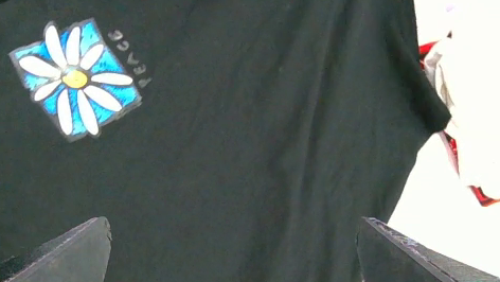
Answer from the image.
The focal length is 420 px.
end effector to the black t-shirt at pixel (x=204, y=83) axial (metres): 0.218
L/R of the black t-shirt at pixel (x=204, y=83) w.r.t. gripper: left
